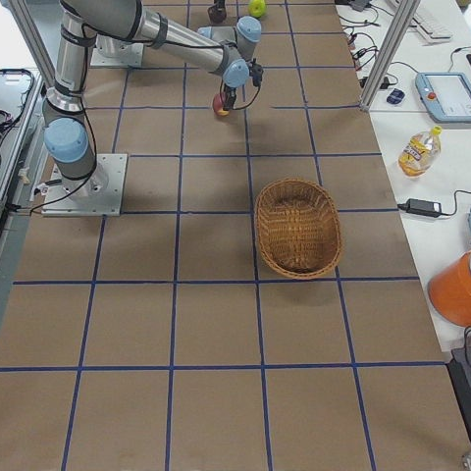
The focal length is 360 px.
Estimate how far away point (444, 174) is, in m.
1.349
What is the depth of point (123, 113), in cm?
140.2
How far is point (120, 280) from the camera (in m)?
1.064
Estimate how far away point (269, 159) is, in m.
1.290
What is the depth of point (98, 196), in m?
1.193
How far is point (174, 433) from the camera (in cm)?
87.2
